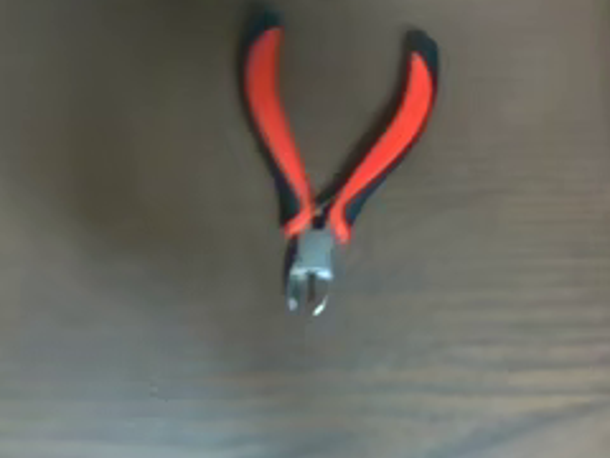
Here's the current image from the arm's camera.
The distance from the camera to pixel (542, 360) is 310 millimetres.
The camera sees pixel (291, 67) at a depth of 315 millimetres.
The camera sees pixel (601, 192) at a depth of 321 millimetres.
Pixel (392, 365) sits 304 millimetres from the camera.
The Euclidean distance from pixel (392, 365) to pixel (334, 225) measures 57 millimetres.
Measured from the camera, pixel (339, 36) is 318 millimetres away.
